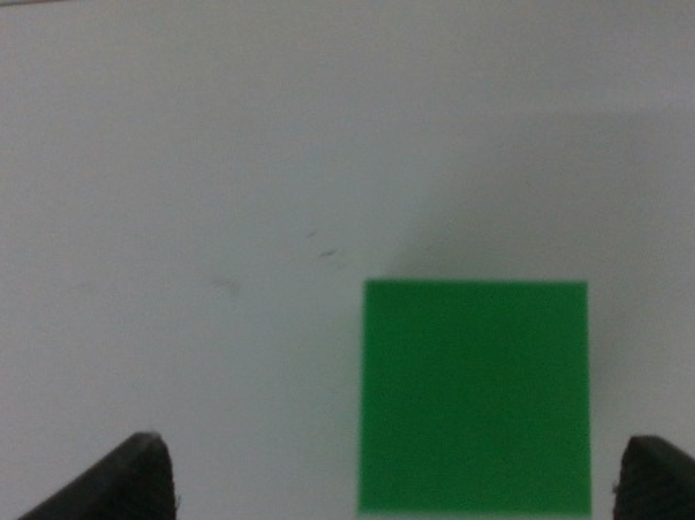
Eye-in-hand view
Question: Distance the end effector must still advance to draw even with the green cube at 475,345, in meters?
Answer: 0.047 m from the fingertips.

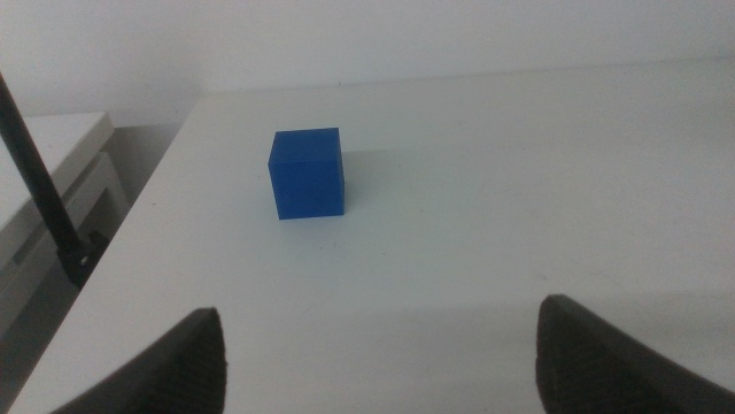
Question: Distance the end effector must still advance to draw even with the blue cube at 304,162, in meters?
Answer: 0.253 m from the fingertips.

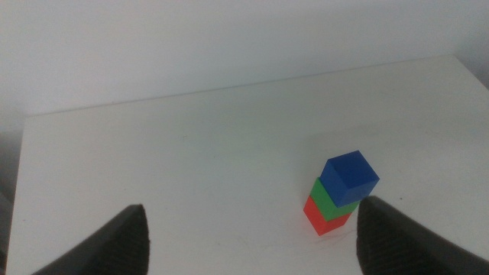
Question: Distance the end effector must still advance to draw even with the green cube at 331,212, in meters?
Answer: 0.314 m from the fingertips.

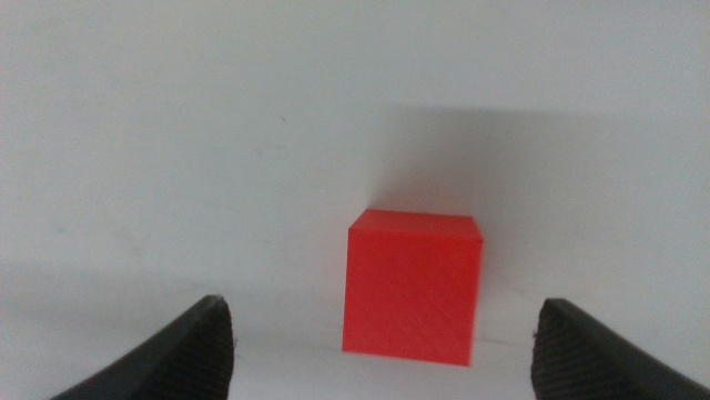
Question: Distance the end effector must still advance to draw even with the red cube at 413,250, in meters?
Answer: 0.061 m from the fingertips.

